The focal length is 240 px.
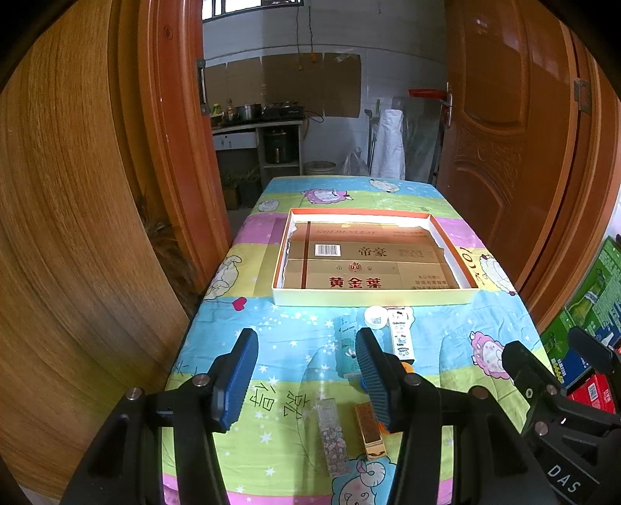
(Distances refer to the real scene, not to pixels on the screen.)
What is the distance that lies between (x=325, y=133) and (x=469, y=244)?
6.537 ft

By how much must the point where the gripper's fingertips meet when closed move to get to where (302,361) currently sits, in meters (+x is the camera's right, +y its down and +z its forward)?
(-0.006, 0.068, 0.127)

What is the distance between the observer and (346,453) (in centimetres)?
16.4

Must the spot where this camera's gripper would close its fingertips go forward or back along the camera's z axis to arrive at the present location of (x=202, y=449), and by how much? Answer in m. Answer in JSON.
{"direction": "back", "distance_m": 0.086}

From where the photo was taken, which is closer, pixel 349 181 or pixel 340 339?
pixel 340 339

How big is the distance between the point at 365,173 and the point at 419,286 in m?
1.396

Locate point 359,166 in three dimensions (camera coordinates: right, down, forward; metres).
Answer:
(0.340, -0.692, 1.446)

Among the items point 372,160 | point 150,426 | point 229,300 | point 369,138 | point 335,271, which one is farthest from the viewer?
point 369,138

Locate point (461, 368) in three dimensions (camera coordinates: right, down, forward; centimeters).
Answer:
(18.8, 11.9, 23.0)

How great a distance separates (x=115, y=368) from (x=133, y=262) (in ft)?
0.362

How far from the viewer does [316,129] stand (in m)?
1.956

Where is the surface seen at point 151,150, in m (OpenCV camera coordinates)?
(-0.193, -0.149, 0.220)

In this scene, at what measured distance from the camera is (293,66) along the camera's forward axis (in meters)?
1.561

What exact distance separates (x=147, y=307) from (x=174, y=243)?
116 millimetres

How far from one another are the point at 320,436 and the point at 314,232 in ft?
1.132

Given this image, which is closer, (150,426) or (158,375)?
(150,426)

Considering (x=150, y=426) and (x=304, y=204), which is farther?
(x=304, y=204)

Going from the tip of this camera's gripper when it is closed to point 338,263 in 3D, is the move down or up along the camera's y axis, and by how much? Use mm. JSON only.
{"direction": "up", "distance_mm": 46}

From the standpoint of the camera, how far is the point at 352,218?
476mm

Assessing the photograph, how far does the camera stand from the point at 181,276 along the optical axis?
0.298 m

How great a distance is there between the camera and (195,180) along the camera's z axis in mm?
308

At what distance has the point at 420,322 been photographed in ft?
0.948

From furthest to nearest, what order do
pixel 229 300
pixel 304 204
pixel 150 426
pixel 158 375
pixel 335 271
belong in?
pixel 304 204 → pixel 335 271 → pixel 229 300 → pixel 158 375 → pixel 150 426

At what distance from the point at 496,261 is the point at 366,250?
295 millimetres

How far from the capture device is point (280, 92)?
173.4 cm

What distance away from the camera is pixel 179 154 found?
257 mm

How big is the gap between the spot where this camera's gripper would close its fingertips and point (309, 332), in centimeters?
16.3
